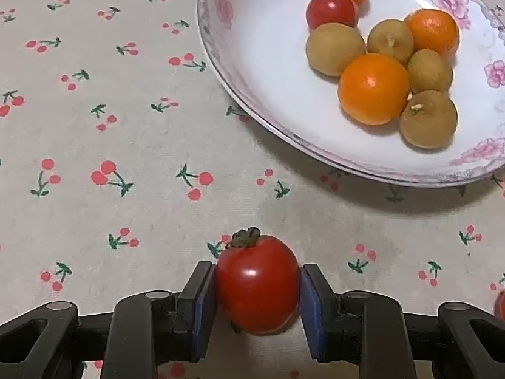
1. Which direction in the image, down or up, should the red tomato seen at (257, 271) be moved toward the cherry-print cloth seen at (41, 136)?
up
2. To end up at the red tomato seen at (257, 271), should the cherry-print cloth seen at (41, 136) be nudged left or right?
right
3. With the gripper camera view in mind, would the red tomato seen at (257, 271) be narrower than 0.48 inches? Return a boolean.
false
